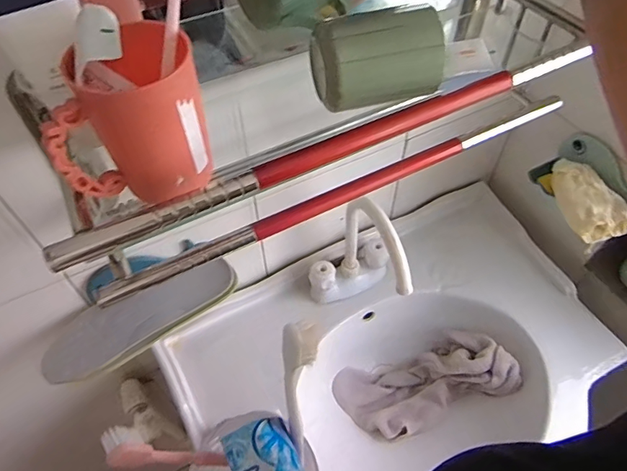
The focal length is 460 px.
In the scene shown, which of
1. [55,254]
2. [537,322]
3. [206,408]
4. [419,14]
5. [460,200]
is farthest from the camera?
[460,200]

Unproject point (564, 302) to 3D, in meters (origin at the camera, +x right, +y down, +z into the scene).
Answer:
(0.431, 0.115, 0.790)

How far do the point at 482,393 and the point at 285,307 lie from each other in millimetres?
357

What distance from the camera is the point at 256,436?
0.821ft

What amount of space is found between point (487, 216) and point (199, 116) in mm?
677

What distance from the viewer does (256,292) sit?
30.40 inches

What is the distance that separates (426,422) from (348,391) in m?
0.140

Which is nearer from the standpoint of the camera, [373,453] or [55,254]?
[55,254]

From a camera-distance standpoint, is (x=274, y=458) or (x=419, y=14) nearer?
(x=274, y=458)

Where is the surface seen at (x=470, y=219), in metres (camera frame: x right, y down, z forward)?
(0.298, -0.030, 0.873)

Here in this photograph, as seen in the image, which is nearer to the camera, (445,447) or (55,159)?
(55,159)

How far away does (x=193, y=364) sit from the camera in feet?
2.382

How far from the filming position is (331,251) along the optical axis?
2.542 feet

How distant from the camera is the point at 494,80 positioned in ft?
1.353

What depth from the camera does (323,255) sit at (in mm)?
779

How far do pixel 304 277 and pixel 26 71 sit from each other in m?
0.532

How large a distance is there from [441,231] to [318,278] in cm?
28.6

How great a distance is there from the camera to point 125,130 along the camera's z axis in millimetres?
316

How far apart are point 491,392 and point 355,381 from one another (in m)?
0.229

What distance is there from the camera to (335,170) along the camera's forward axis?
67.0cm

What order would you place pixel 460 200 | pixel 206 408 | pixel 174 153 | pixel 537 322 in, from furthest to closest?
pixel 460 200 > pixel 537 322 > pixel 206 408 > pixel 174 153

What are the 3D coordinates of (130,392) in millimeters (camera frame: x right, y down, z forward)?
(-310, 264, 770)

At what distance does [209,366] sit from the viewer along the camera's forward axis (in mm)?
732
